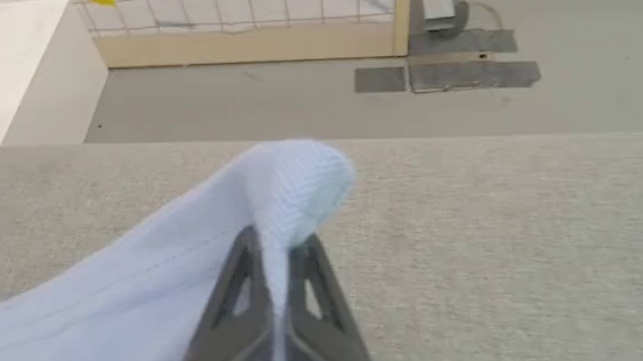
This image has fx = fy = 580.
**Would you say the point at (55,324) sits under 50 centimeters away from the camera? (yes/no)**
Yes

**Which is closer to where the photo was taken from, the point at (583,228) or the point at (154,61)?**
The point at (583,228)

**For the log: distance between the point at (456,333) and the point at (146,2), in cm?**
71.3 centimeters

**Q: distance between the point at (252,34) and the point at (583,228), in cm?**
65.4 centimeters

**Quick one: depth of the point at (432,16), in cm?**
79.7 centimeters

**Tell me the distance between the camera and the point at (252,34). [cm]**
83.9 centimeters

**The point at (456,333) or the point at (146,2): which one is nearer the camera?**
The point at (456,333)

